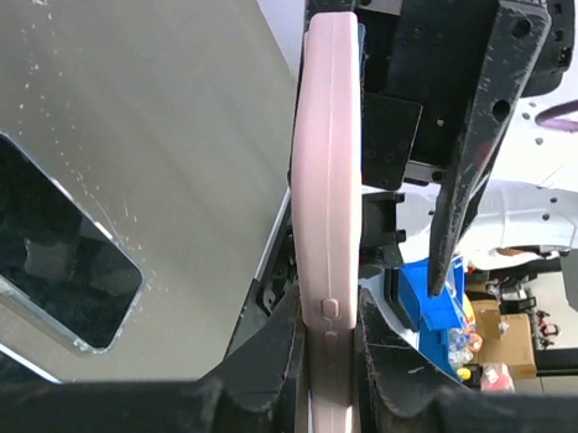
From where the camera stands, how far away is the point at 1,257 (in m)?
0.288

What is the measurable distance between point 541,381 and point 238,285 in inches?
170.84

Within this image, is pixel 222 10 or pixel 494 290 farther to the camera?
pixel 494 290

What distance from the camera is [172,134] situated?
45.3 centimetres

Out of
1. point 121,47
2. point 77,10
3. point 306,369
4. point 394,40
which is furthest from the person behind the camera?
point 121,47

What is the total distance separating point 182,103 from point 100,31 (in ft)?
0.321

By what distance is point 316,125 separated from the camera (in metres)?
0.086

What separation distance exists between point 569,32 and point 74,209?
0.326 m

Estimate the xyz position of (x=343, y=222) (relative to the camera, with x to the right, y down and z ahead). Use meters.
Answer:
(0.010, 0.001, 0.087)

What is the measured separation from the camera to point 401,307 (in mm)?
932

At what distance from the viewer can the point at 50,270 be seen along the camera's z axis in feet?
1.026

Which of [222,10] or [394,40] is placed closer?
[394,40]

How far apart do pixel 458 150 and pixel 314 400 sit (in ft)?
0.434

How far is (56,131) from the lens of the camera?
346mm

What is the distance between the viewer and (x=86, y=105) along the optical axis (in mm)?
371

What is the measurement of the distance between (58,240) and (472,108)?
0.264 meters

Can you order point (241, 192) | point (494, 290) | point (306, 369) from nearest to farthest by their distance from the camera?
1. point (306, 369)
2. point (241, 192)
3. point (494, 290)

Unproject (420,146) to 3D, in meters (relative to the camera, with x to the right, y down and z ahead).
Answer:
(0.067, -0.036, 0.243)

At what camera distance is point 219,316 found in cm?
46.9

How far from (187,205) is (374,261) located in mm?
205

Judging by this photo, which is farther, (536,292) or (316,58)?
(536,292)

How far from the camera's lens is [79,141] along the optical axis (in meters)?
0.361

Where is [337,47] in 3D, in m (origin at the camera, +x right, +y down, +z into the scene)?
(0.010, -0.035, 0.101)
